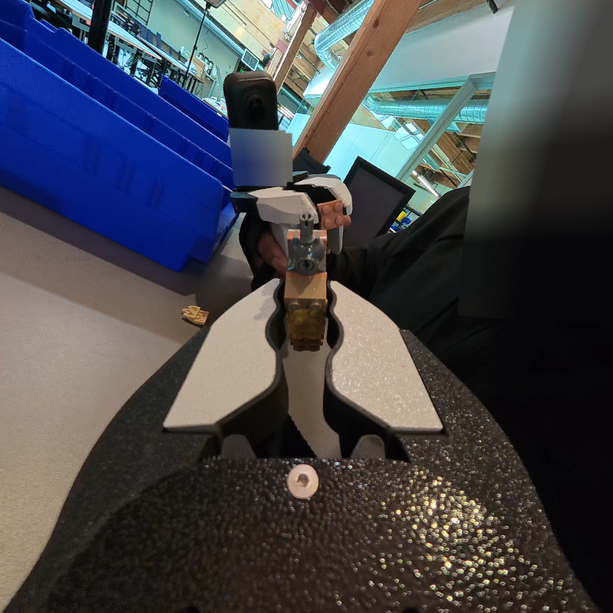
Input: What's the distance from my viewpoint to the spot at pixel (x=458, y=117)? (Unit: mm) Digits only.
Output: 2985
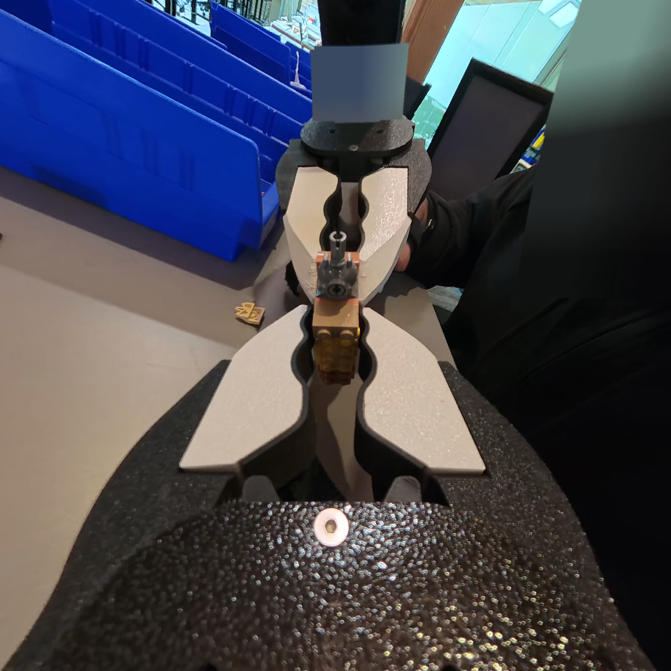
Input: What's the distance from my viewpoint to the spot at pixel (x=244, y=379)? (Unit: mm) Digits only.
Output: 85
